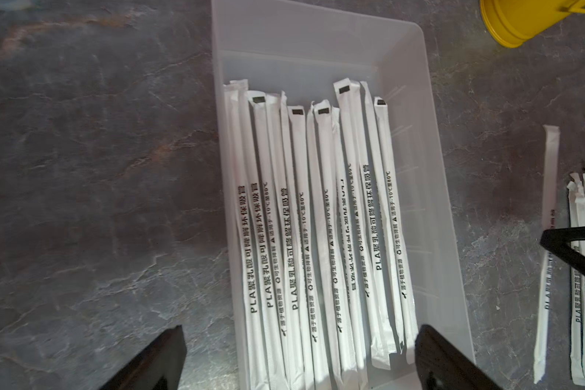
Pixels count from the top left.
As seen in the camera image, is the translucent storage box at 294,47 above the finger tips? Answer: yes
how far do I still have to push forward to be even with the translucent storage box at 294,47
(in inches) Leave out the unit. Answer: 7.5
